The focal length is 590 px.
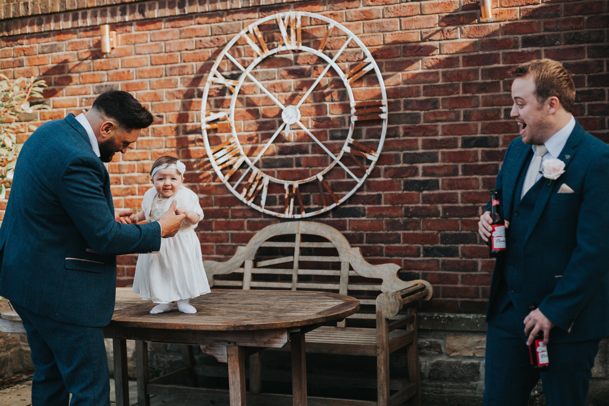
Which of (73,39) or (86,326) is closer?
(86,326)

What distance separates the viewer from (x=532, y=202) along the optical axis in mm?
2271

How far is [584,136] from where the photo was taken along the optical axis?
7.28 ft

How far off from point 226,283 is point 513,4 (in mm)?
2844

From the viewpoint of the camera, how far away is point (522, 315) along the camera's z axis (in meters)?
2.27

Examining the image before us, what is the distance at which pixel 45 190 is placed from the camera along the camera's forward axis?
247 centimetres

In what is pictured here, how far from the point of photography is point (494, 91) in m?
3.97

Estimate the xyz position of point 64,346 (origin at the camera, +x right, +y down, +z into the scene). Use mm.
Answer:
(-1043, 623, 2536)

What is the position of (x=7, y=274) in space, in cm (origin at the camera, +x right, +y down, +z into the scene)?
(-130, 31, 255)

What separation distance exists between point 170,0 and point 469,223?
2896 mm

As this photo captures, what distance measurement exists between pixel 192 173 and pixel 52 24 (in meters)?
1.84

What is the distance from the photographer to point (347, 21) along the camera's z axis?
14.0 feet

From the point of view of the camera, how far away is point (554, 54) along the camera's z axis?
12.6 feet

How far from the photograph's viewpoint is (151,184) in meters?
4.82

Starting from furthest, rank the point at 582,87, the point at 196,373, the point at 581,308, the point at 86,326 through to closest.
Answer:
1. the point at 196,373
2. the point at 582,87
3. the point at 86,326
4. the point at 581,308

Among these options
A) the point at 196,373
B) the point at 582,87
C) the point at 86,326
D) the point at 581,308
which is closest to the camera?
the point at 581,308

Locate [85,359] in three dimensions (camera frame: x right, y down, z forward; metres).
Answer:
(-0.95, 0.69, 2.55)

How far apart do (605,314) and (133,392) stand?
3.60m

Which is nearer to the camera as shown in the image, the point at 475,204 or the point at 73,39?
the point at 475,204

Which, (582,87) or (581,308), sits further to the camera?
(582,87)

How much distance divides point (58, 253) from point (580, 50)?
3345mm

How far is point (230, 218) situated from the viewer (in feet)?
15.2

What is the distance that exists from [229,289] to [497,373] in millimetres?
2202
